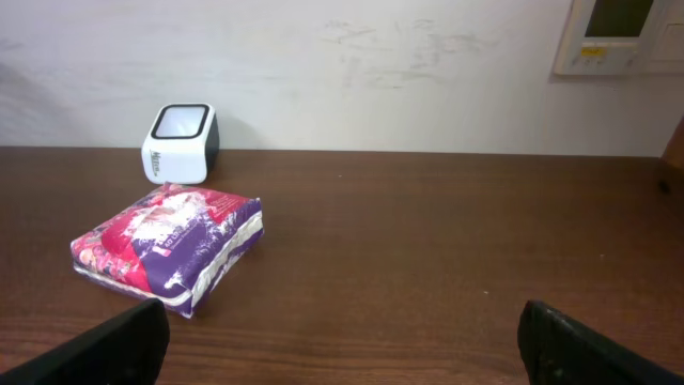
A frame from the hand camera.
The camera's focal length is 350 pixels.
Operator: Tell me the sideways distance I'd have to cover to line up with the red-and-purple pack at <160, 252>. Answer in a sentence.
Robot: The side-to-side move that centers the gripper on the red-and-purple pack at <160, 252> is 0.150 metres left.
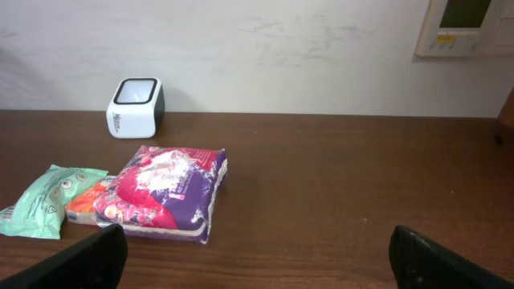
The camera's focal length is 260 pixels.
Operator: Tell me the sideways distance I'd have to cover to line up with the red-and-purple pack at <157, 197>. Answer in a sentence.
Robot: The side-to-side move that centers the gripper on the red-and-purple pack at <157, 197> is 0.104 metres left.
